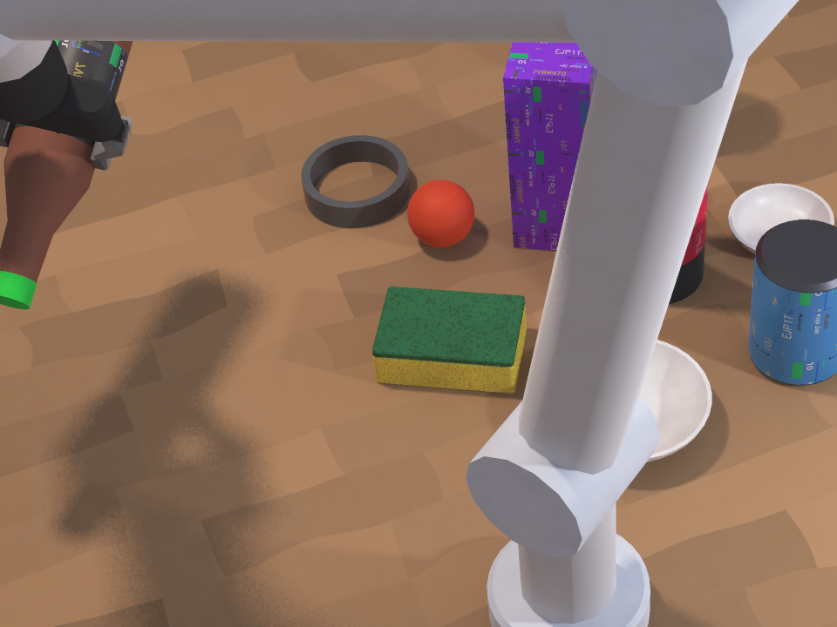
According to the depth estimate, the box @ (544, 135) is 1.35 m from the camera.
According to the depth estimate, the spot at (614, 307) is 0.90 m from the camera.
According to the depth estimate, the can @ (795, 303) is 1.25 m from the camera.
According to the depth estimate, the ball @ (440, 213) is 1.41 m from the camera.
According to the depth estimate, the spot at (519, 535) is 1.08 m from the camera.
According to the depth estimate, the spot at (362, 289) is 1.43 m from the camera.
